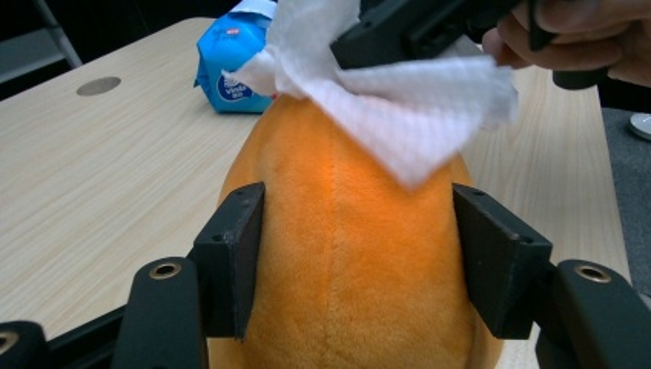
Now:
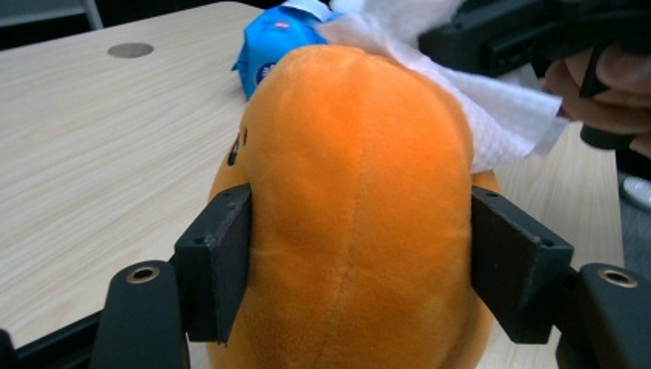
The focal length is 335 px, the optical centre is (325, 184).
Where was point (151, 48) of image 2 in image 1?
[118, 80]
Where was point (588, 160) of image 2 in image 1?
[570, 102]
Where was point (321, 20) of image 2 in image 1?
[270, 18]
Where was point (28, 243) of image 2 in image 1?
[16, 296]
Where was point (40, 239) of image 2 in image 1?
[28, 289]
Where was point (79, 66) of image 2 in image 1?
[50, 113]
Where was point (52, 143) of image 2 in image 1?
[31, 193]
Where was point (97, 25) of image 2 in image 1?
[79, 67]
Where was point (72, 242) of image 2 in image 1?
[59, 286]
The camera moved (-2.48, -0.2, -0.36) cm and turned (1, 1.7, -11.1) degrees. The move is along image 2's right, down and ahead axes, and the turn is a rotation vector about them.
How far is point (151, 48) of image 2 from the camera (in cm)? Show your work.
Match in image 1: (118, 80)
Lens distortion: small
Without the rotation = (118, 80) rotated by (-1, -1.7, 11.1) degrees = (129, 45)
Shift in x = 129 - 151 = -22 px
Pixels from centre = 129 - 325 = -196 px
Depth = (focal length · move right - pixels from centre · move ahead) / shift = (335 · (-2.48) - (-196) · (-0.36)) / (-22) = (-830.8 - 70.56) / (-22) = -901.36 / (-22) = 41.0 cm
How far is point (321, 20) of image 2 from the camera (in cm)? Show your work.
Match in image 1: (270, 18)
Lens distortion: small
Without the rotation = (270, 18) rotated by (-1, -1.7, 11.1) degrees = (293, 16)
Shift in x = 293 - 321 = -28 px
Pixels from centre = 293 - 325 = -32 px
Depth = (focal length · move right - pixels from centre · move ahead) / shift = (335 · (-2.48) - (-32) · (-0.36)) / (-28) = (-830.8 - 11.52) / (-28) = -842.32 / (-28) = 30.1 cm
